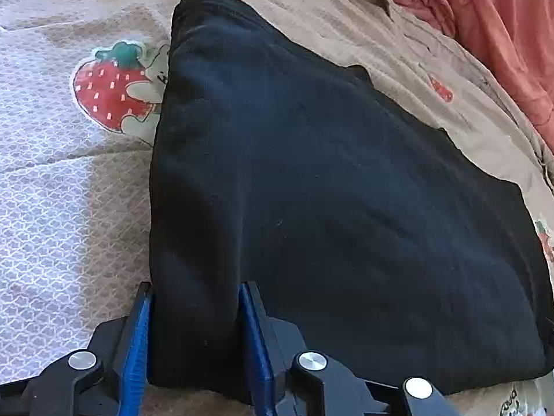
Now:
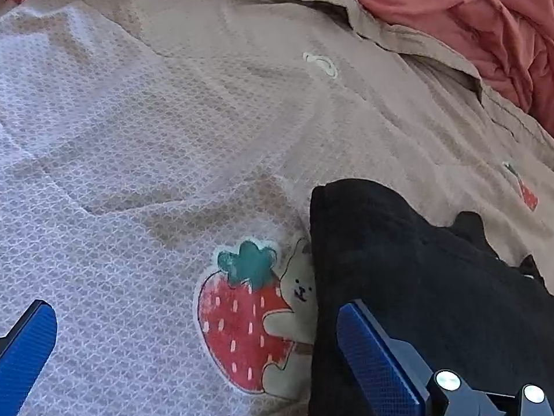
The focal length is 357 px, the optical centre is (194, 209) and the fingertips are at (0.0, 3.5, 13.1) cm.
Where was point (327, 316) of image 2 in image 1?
[172, 68]
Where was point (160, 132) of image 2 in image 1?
out of view
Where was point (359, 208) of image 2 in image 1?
[201, 2]
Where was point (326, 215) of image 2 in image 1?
[178, 16]
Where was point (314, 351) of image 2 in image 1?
[163, 98]
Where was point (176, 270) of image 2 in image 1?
[61, 57]
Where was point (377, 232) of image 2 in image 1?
[219, 17]
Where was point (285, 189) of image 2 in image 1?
[155, 16]
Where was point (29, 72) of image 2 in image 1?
out of view
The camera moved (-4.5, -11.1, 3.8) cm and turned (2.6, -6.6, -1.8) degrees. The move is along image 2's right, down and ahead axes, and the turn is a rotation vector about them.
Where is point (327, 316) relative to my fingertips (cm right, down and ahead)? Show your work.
Same point in image 1: (172, 68)
Lens distortion: too large to triangulate
Depth by eye: about 14.2 cm
Right of the camera: about 5.8 cm
Down from the camera: about 4.6 cm
Offset = (right, down, depth) - fingertips = (5.8, 4.6, 14.2) - (0.0, 3.5, 13.1) = (5.8, 1.1, 1.1) cm
Is that point where the fingertips would close? no
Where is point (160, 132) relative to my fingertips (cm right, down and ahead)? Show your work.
Same point in image 1: out of view, so can't triangulate
Depth by eye: about 19.5 cm
Right of the camera = (x - centre x) * depth / focal length = (160 - 194) * 19.5 / 357 = -1.9 cm
Down from the camera = (y - centre y) * depth / focal length = (132 - 209) * 19.5 / 357 = -4.2 cm
Offset = (right, down, depth) - fingertips = (-1.9, -4.2, 19.5) - (0.0, 3.5, 13.1) = (-1.9, -7.7, 6.4) cm
Is that point where the fingertips would close? no
